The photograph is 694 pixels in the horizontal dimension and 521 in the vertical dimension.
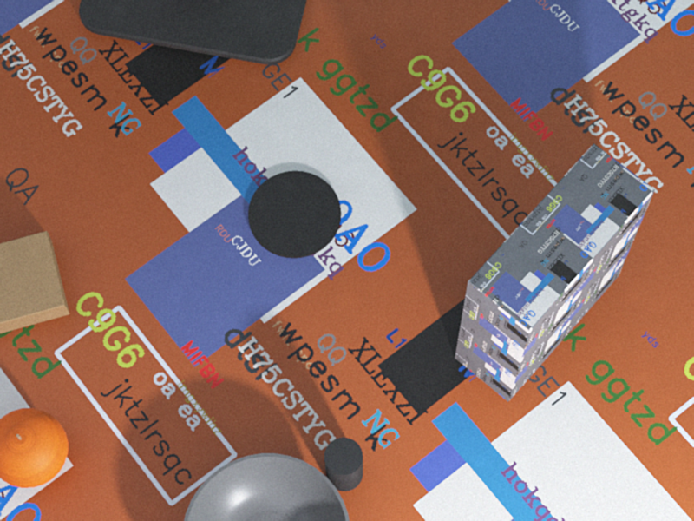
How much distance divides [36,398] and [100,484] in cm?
10.1

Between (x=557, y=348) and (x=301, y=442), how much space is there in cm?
24.9

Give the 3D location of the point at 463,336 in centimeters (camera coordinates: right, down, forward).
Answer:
(10.1, 6.6, 137.0)

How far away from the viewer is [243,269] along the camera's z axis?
147.3cm

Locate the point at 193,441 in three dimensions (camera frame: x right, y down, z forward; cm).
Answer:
(-13.8, 16.2, 141.4)

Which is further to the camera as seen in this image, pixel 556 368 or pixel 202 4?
pixel 202 4

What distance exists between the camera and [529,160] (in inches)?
59.45

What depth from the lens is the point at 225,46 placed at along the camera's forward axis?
154.7 cm

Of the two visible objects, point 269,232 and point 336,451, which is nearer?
point 336,451

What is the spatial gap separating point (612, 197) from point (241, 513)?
0.427 m

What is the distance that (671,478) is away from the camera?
4.582 feet

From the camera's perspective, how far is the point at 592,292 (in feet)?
4.550

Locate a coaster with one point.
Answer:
(294,214)

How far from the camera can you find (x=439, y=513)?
4.554 ft

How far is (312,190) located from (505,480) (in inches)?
12.95

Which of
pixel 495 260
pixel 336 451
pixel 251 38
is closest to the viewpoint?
pixel 495 260

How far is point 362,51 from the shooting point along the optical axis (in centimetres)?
155.5

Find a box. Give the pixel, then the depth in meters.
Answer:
(550,271), 1.253 meters

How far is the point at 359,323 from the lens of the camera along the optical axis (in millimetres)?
1453
